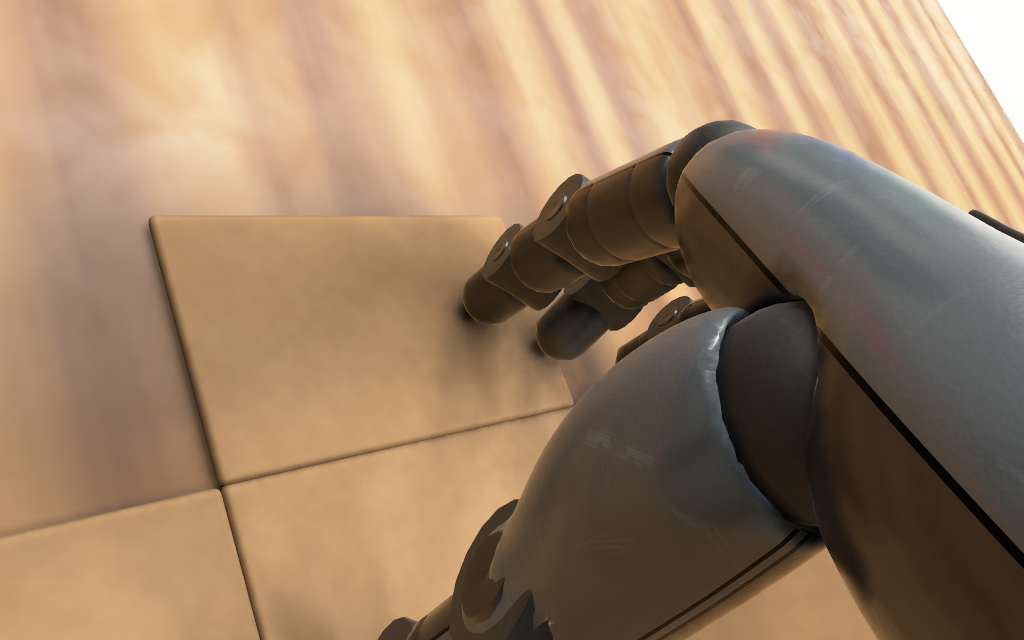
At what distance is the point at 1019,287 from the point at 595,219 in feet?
0.307

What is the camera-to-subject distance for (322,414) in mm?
177

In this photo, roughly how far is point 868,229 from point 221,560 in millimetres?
124

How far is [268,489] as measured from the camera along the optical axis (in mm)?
162

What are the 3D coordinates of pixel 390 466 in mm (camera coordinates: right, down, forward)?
(-27, 32, 181)

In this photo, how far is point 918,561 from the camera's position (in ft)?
0.208

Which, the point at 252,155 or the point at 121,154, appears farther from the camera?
the point at 252,155

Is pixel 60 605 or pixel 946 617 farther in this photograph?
pixel 60 605

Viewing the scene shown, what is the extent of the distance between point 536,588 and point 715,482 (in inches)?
1.16

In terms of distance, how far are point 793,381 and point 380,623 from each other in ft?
0.369

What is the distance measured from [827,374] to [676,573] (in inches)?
1.12

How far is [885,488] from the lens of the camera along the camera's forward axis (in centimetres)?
6.7

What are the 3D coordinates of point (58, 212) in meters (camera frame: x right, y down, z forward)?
(-0.091, -0.021, 0.164)

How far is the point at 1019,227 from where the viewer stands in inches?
22.07

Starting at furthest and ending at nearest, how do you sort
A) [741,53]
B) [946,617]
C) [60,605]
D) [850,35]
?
[850,35]
[741,53]
[60,605]
[946,617]

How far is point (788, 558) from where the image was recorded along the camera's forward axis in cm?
8.8

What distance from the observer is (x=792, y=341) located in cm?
8.4

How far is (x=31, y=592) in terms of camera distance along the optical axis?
132 mm

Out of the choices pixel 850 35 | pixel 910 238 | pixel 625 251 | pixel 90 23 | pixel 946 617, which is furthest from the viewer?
pixel 850 35

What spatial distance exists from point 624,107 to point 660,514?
0.821 feet

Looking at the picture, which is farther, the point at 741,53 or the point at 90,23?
the point at 741,53

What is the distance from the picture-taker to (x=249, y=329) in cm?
17.5

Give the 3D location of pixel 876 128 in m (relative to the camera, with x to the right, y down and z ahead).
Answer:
(0.210, -0.111, 0.475)
